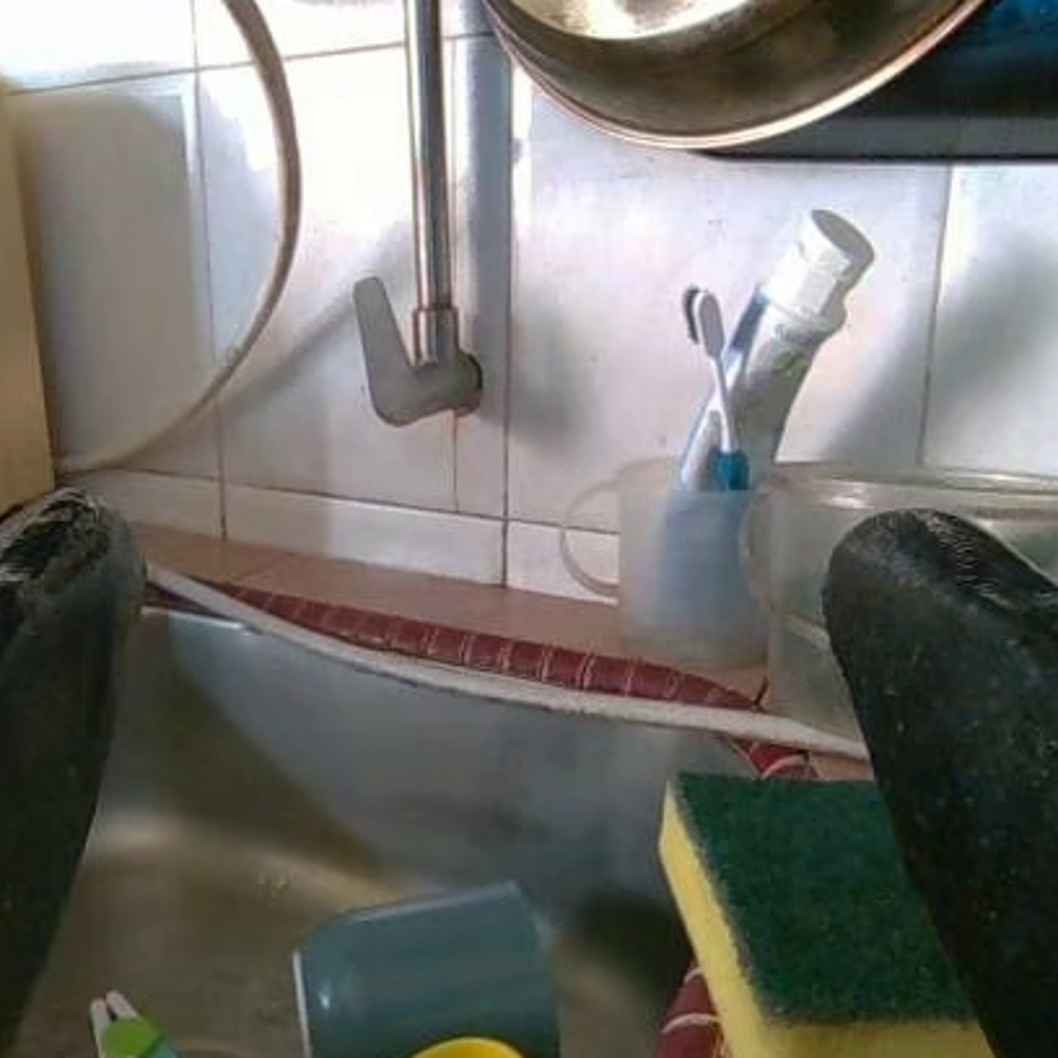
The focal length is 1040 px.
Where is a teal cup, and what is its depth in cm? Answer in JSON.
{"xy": [411, 976], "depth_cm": 40.4}
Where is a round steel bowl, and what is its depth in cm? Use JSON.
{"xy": [688, 16], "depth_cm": 38.4}
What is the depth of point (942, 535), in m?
0.091
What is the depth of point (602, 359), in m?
0.512
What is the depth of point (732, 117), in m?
0.413
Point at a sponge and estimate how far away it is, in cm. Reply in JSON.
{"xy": [825, 965], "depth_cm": 24.0}
